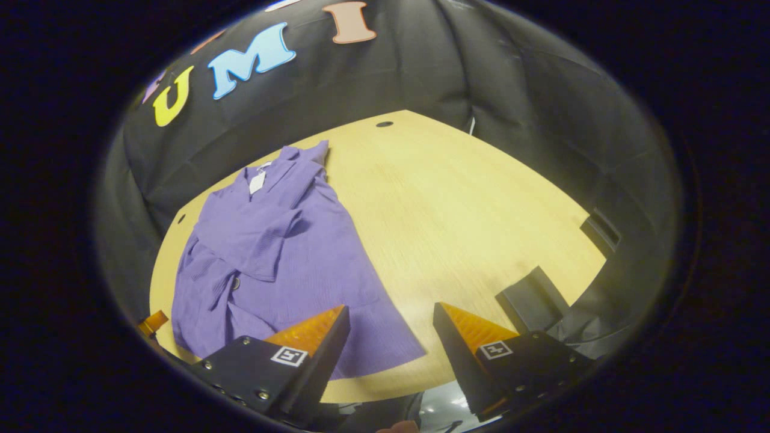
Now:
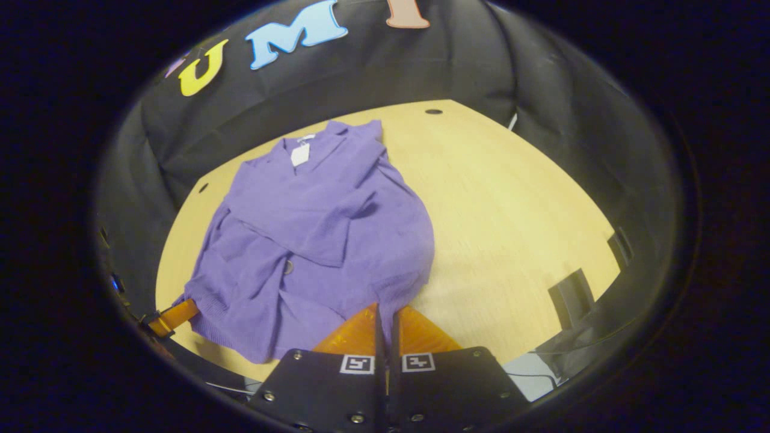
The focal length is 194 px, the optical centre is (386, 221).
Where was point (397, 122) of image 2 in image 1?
[345, 140]
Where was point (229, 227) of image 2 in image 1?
[198, 252]
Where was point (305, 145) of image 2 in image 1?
[262, 173]
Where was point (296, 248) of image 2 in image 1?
[240, 266]
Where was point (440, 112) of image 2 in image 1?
[391, 123]
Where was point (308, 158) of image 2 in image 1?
[262, 185]
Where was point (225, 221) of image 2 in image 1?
[195, 247]
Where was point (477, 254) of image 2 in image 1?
[405, 263]
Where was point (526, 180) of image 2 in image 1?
[472, 178]
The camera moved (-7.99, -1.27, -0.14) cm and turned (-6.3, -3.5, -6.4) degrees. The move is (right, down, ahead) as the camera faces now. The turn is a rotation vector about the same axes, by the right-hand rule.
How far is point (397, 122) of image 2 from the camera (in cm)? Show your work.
In image 1: (345, 140)
Lens distortion: too large to triangulate
Depth ≈ 46.8 cm
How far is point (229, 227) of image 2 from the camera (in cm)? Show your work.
In image 1: (198, 252)
Lens distortion: too large to triangulate
Depth ≈ 27.7 cm
